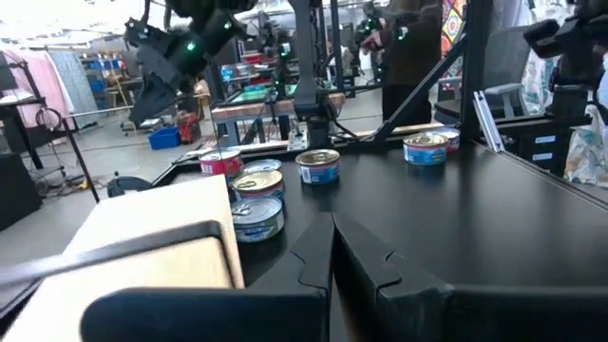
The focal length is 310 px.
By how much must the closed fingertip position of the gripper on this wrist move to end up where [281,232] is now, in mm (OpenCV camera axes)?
(-46, 66, 343)

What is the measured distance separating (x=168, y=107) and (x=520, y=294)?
48.3cm

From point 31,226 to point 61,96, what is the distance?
6.156ft

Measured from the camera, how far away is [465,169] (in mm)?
576

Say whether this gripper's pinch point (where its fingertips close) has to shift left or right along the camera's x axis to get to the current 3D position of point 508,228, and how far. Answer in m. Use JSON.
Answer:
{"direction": "right", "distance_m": 0.250}

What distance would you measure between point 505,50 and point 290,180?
2161 mm

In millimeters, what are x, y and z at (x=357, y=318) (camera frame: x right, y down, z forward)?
(12, 35, 74)

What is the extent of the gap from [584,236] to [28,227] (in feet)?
12.35

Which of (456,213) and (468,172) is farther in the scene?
(468,172)

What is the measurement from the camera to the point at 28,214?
10.079ft

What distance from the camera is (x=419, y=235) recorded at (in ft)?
1.32

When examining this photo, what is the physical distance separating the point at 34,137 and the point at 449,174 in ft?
15.76

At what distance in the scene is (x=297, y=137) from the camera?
2.815ft

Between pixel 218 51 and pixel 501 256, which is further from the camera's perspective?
pixel 218 51

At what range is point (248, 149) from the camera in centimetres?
84.8

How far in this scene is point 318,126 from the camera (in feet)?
2.42

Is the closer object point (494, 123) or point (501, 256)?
point (501, 256)

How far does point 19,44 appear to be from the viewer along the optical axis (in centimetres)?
339.2

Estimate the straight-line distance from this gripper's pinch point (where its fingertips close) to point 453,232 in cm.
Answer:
34.6

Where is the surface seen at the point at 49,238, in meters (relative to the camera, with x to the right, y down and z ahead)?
(-2.106, 0.531, 2.500)

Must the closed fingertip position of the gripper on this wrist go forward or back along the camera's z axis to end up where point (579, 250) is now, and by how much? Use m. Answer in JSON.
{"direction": "forward", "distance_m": 0.229}

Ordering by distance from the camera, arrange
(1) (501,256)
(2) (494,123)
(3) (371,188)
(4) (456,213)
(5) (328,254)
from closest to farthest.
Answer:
1. (5) (328,254)
2. (1) (501,256)
3. (4) (456,213)
4. (3) (371,188)
5. (2) (494,123)

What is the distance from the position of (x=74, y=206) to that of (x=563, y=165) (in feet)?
12.55

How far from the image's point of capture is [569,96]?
0.71 meters

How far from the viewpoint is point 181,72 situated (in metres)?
0.44

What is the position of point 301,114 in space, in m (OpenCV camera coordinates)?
(-0.011, -0.141, 0.726)

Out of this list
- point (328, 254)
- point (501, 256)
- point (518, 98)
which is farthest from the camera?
point (518, 98)
